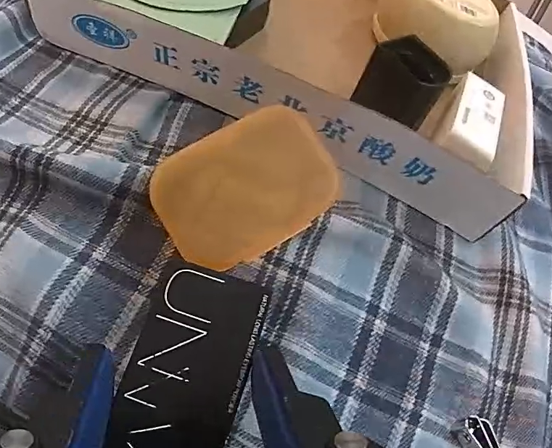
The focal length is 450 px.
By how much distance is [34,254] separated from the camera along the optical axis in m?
0.141

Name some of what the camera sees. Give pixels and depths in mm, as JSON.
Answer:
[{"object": "black box", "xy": [187, 375], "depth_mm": 114}]

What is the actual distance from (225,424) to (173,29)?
0.141 metres

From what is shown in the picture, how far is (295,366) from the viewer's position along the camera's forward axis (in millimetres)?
144

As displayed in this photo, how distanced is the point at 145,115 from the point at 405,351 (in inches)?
5.60

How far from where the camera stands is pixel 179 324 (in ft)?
0.398

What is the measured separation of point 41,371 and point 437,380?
0.140 m

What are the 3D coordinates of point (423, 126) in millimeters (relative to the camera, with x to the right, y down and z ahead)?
(67, -42, 187)

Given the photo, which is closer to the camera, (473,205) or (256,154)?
(256,154)

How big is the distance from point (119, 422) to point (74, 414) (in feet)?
0.097

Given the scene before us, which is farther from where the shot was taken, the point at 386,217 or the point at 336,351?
the point at 386,217

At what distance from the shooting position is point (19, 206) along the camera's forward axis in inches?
5.90

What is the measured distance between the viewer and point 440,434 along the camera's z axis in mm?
144

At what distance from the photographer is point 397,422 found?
14.3 cm

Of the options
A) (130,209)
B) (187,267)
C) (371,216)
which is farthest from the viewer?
(371,216)

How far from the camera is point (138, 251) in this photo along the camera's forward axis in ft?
0.501

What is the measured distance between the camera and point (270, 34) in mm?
230

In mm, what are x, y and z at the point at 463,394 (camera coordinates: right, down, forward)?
(76, 63, 153)
